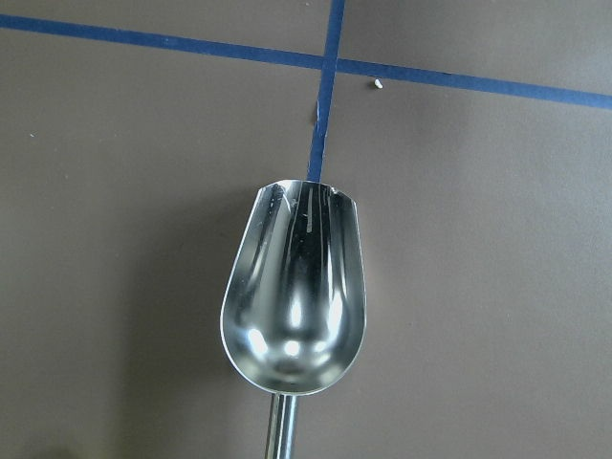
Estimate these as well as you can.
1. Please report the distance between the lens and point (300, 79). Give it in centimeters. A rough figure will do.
Approximately 33 centimeters
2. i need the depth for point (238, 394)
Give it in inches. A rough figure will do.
Approximately 13 inches
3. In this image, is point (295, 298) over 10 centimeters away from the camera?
Yep
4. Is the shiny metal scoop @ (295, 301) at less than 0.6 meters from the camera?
Yep
